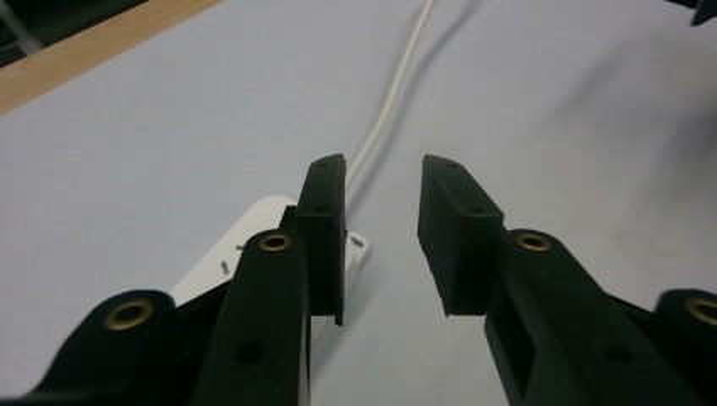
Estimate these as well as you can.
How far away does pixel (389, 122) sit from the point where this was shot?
Approx. 29.2 centimeters
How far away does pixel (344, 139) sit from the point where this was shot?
Approx. 28.1 centimeters
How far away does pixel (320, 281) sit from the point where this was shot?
Approx. 8.6 centimeters
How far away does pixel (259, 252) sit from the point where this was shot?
Approx. 7.4 centimeters
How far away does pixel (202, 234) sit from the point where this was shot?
Approx. 23.4 centimeters
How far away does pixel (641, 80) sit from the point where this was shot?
Approx. 32.2 centimeters
